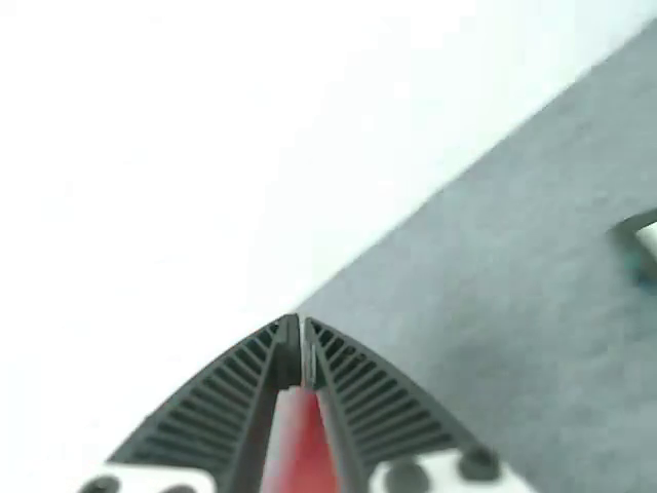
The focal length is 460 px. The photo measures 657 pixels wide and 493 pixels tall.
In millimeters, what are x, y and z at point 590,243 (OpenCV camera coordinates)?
(252, -3, 444)

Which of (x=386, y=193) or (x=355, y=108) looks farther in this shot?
(x=386, y=193)

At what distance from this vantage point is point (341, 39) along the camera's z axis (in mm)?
453

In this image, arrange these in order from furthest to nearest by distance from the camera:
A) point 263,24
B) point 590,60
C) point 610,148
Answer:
1. point 590,60
2. point 610,148
3. point 263,24

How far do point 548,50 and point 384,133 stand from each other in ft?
0.81

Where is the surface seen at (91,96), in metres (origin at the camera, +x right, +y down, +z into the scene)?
(-0.181, -0.116, 0.357)

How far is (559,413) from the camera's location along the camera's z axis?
36.5cm

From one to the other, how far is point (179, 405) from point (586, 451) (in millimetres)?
353

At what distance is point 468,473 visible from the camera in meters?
0.07

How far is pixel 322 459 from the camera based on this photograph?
40.8 centimetres

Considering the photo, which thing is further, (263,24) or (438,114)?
(438,114)

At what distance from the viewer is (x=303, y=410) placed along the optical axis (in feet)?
1.47

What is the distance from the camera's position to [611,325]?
39.0 cm

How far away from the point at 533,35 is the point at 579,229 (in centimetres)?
25.7

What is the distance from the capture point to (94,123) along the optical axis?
1.205 feet

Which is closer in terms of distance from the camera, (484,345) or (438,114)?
(484,345)

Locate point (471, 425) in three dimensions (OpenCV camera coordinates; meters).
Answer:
(0.120, 0.148, 0.385)

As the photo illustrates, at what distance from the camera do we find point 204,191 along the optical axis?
1.465 feet

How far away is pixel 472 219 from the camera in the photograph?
521 mm

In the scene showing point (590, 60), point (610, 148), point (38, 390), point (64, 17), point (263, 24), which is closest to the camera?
point (64, 17)

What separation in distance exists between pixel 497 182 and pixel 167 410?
20.32 inches

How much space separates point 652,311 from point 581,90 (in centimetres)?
32.3

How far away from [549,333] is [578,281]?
0.193 ft
